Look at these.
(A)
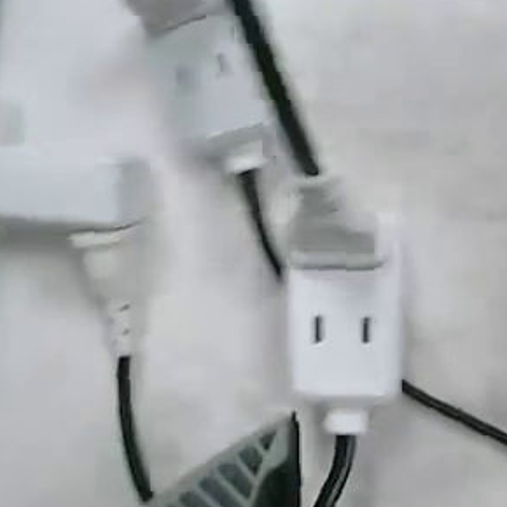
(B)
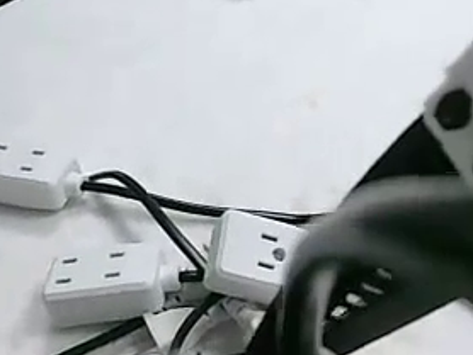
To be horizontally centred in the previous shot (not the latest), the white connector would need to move left.
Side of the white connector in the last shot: left.
